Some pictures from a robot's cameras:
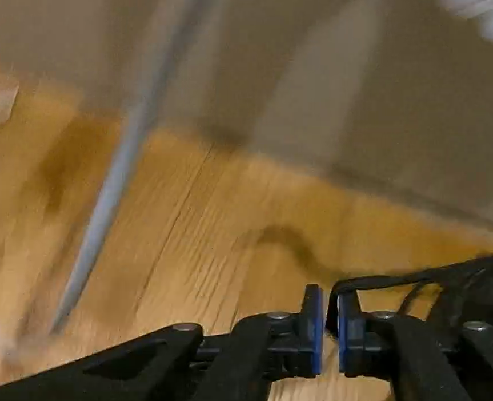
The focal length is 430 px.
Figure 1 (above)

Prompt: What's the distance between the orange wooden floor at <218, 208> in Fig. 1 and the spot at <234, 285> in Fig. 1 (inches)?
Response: 2.8

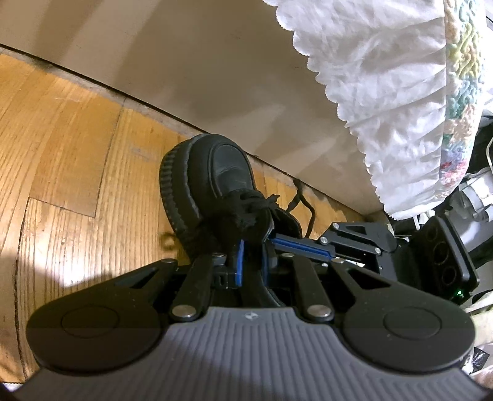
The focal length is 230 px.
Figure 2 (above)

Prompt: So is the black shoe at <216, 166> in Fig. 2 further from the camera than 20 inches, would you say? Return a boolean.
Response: false

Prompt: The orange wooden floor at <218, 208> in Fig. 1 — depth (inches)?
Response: 14.1

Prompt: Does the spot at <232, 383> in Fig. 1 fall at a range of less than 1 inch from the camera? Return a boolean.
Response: false

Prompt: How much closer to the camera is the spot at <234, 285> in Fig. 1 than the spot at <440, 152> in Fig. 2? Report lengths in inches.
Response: 4.3

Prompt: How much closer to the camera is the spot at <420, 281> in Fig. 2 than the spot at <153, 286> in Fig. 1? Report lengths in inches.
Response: 5.2

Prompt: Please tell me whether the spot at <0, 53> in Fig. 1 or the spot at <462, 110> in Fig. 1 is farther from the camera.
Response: spot at <0, 53> in Fig. 1

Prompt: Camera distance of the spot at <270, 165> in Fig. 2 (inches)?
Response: 18.2

